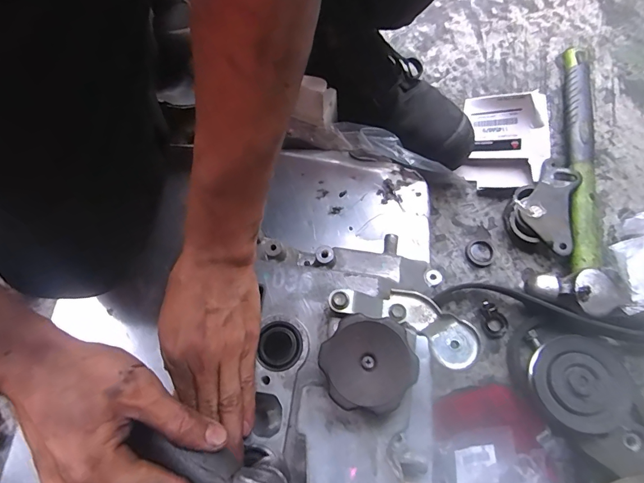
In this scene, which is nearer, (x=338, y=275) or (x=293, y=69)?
(x=293, y=69)

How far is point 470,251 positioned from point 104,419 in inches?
15.90

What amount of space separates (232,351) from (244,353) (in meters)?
0.013

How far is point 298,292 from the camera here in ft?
1.236

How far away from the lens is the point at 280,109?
0.282 m

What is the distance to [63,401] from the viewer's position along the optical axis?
237 mm

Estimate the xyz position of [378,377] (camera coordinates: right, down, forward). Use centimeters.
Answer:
(3.9, 9.4, 27.8)

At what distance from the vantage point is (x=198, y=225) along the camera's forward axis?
12.51 inches

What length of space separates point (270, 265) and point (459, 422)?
250 millimetres

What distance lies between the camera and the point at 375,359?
11.14 inches

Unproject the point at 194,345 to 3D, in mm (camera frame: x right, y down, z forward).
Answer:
(-99, 81, 315)

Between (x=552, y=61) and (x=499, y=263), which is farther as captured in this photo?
(x=552, y=61)

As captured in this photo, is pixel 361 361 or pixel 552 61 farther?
pixel 552 61

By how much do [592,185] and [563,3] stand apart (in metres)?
0.304

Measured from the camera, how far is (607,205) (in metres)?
0.494

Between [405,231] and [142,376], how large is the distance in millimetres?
300

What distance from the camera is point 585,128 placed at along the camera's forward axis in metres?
0.499

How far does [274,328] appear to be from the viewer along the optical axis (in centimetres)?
36.3

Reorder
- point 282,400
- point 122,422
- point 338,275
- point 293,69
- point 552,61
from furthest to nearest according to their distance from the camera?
point 552,61, point 338,275, point 282,400, point 293,69, point 122,422

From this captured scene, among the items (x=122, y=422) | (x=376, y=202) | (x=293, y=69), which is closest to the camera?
(x=122, y=422)

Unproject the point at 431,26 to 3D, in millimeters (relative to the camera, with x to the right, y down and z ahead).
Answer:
(162, -317, 597)

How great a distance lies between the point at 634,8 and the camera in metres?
0.592

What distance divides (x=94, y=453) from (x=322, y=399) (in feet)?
0.481
